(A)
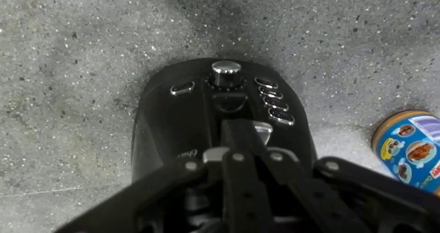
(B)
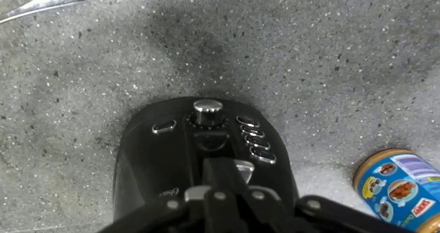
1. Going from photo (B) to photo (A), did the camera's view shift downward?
yes
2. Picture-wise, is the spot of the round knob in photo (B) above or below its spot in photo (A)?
below
